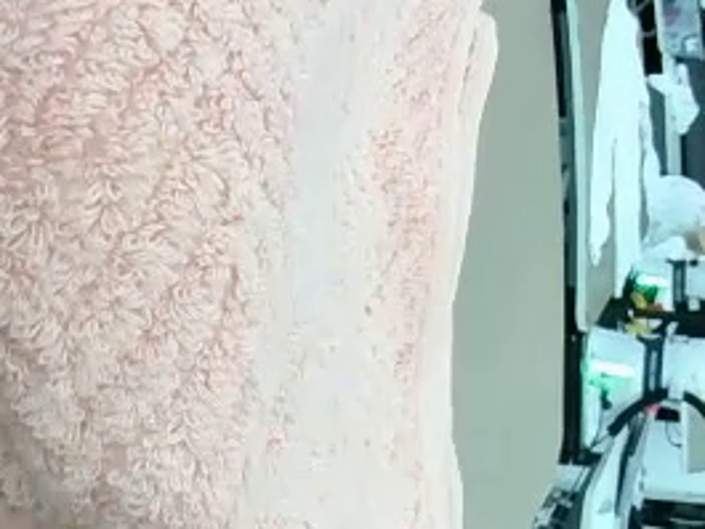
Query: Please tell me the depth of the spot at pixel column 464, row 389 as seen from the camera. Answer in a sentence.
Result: I'd estimate 19.6 inches.
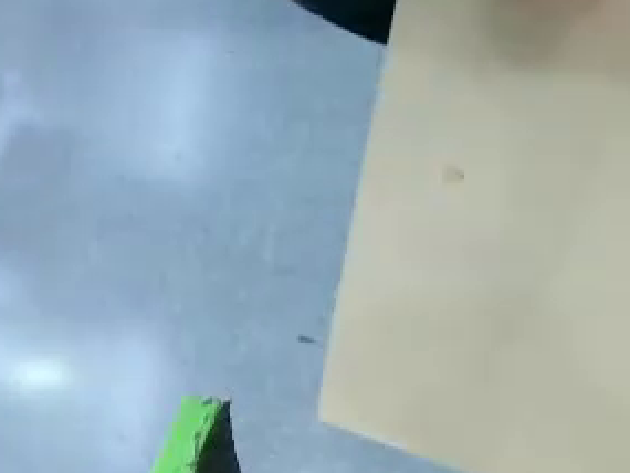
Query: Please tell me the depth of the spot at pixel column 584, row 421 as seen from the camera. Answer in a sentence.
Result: I'd estimate 24.5 inches.
